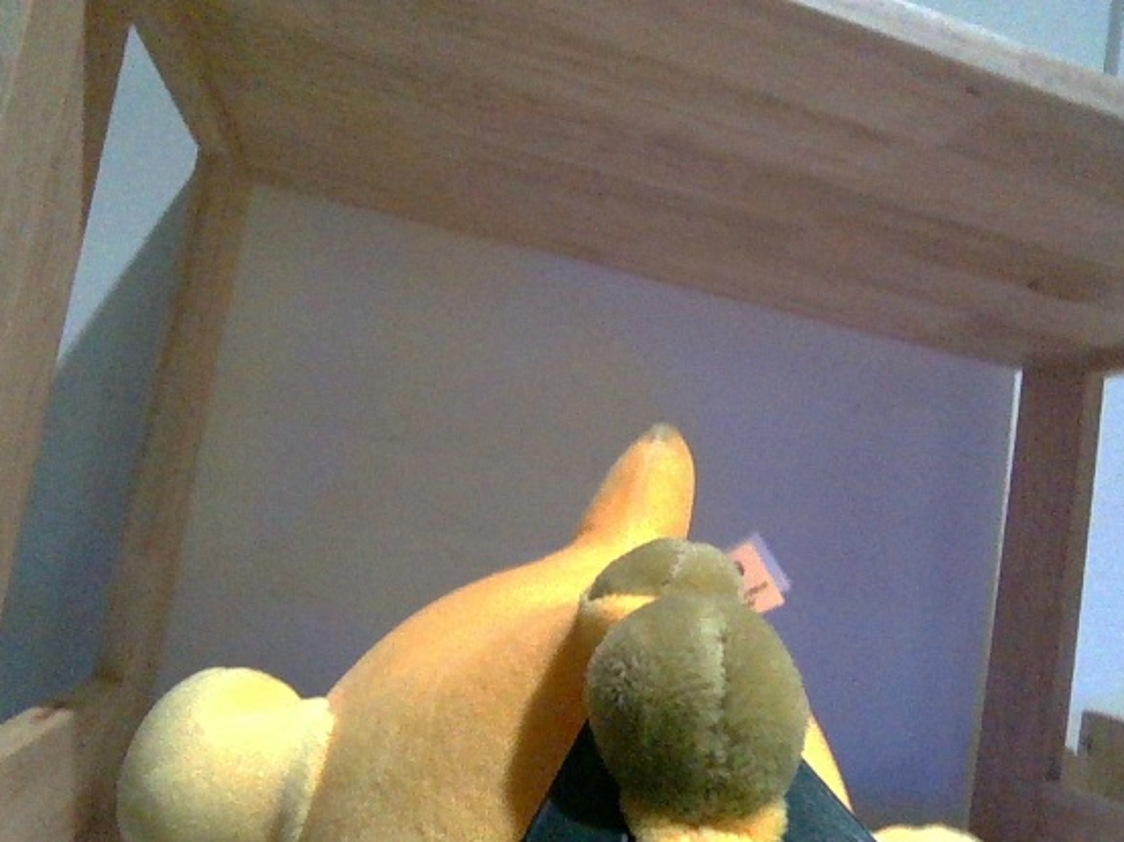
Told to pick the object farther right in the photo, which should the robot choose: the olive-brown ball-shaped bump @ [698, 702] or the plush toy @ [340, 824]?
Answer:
the olive-brown ball-shaped bump
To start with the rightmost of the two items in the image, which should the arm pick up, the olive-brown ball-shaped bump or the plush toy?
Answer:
the olive-brown ball-shaped bump
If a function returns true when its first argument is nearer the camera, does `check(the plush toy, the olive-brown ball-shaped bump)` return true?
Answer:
no
